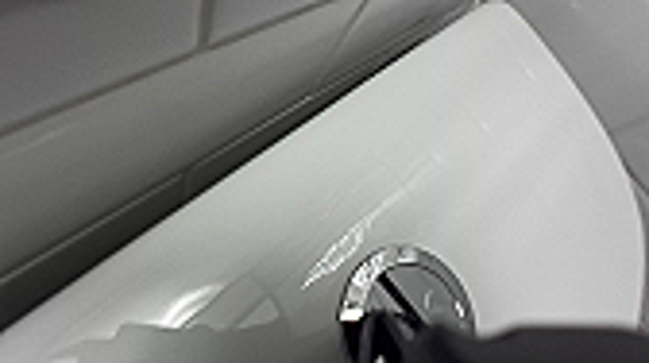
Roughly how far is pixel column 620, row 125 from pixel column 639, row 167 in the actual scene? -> From pixel column 620, row 125 to pixel column 639, row 167 it is 41 millimeters.
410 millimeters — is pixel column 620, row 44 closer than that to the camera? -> yes
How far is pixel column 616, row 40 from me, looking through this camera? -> Pixel column 616, row 40 sits 250 millimeters from the camera.
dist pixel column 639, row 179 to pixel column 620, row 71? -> The segment joining pixel column 639, row 179 and pixel column 620, row 71 has a length of 94 millimeters.
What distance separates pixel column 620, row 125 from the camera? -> Pixel column 620, row 125 is at a depth of 274 millimeters.
